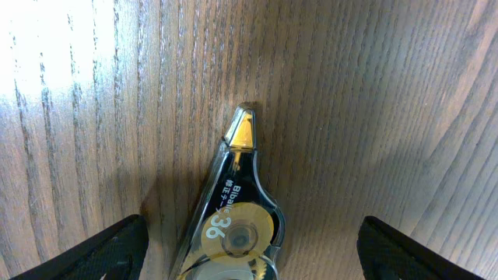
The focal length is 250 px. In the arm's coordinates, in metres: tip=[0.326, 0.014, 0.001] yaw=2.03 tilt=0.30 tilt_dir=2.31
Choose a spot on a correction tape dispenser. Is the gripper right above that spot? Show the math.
Correction tape dispenser: at (233, 226)
Going straight down, the gripper lands at: (246, 224)
Gap right in the picture ≈ -0.005 m
Gap up in the picture ≈ 0.000 m
Picture right, in the arm's axes = (cos(yaw), sin(yaw)) = (cos(2.03), sin(2.03)) = (-0.443, 0.896)
Picture up, in the arm's axes = (-sin(yaw), cos(yaw)) = (-0.896, -0.443)
Move = gap right × picture right + gap up × picture up = -0.005 × (-0.443, 0.896) + 0.000 × (-0.896, -0.443) = (0.002, -0.004) m
Goal = tip + move = (0.326, 0.014) + (0.002, -0.004) = (0.328, 0.010) m
Distance to move = √(0.002² + (-0.004)²) = 0.004 m
Lined up (within 0.02 m)? 0.004 < 0.02, so yes
